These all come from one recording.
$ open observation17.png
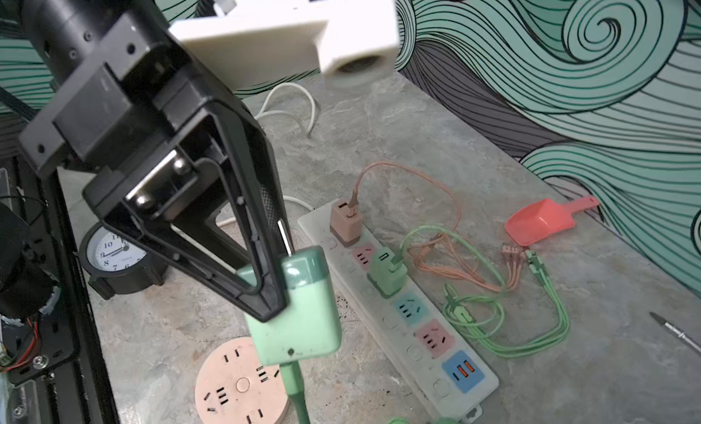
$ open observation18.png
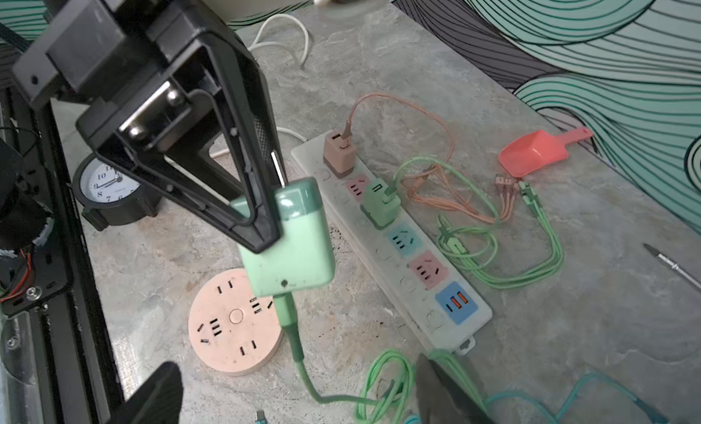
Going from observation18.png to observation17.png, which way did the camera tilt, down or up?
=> Up.
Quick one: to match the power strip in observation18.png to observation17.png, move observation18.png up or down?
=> Down.
